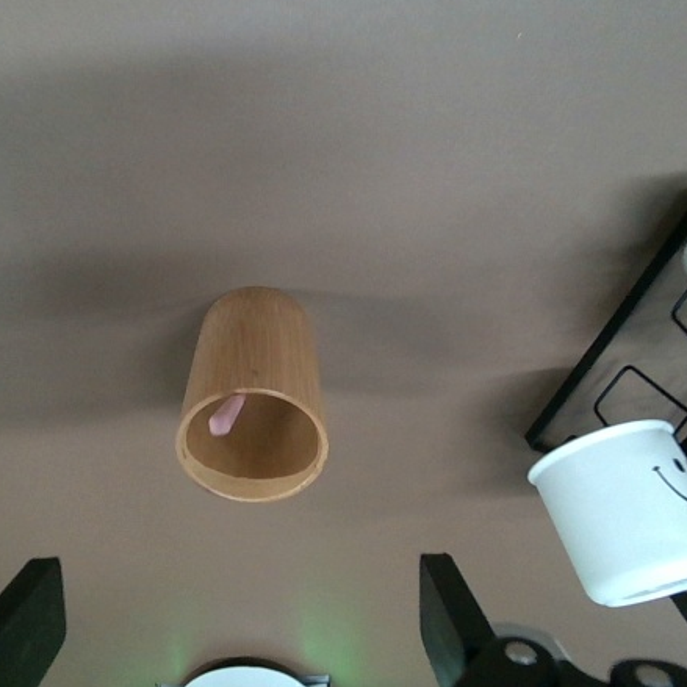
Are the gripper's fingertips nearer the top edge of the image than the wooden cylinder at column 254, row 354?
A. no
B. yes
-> A. no
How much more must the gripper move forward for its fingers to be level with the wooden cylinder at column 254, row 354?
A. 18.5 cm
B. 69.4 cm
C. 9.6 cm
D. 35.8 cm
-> A. 18.5 cm
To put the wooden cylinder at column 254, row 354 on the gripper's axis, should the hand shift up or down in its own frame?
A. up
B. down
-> A. up
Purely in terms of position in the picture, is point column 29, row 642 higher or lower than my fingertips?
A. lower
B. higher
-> A. lower
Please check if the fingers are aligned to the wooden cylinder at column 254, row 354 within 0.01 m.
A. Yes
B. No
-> B. No
